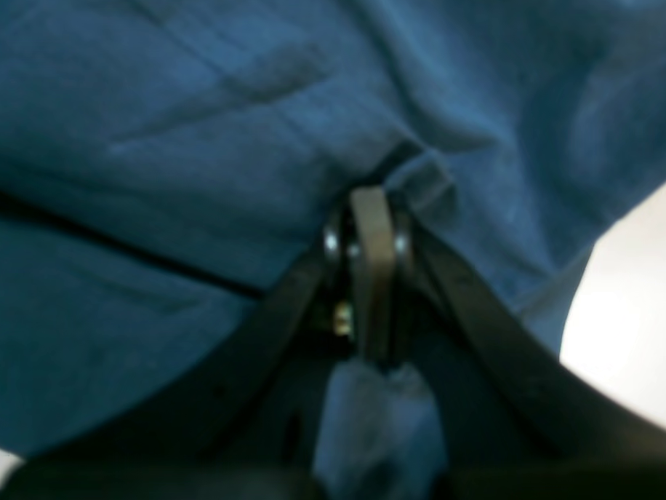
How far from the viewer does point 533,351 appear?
6.0cm

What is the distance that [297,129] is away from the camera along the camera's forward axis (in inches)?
4.19

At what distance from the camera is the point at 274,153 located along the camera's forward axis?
107 millimetres

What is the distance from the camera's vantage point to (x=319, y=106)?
0.351ft

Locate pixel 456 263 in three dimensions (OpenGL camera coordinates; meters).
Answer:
(0.027, -0.003, -0.084)

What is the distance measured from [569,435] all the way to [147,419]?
0.053 metres

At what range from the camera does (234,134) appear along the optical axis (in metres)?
0.106

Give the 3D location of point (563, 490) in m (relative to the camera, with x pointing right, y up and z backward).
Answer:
(0.021, -0.022, -0.033)

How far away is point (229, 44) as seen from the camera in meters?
0.101

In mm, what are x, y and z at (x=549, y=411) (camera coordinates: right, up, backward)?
(28, -21, -49)

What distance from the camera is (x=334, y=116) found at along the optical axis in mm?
107

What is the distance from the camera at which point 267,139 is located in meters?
0.107

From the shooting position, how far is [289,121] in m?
0.107
